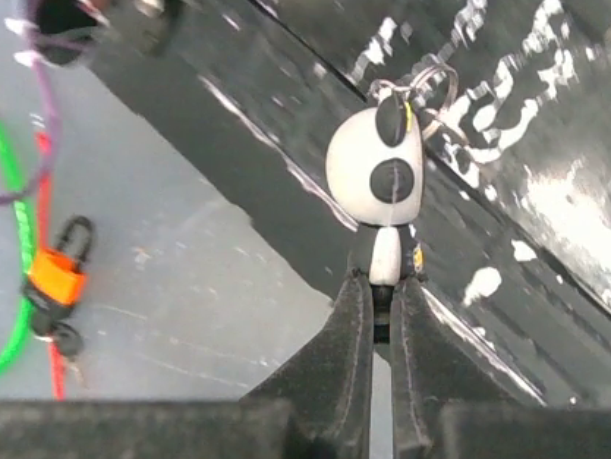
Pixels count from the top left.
### Determine the distance from the surface at (x=368, y=41) to the surface at (x=156, y=316).
268 millimeters

### Determine the distance from the surface at (x=38, y=40) to the surface at (x=204, y=200).
201 millimeters

### Determine the distance from the surface at (x=204, y=311) to the surface at (x=205, y=85).
163 millimeters

### Which is closer to where the photo was taken from, the surface at (x=277, y=358) or the surface at (x=38, y=40)?
the surface at (x=277, y=358)

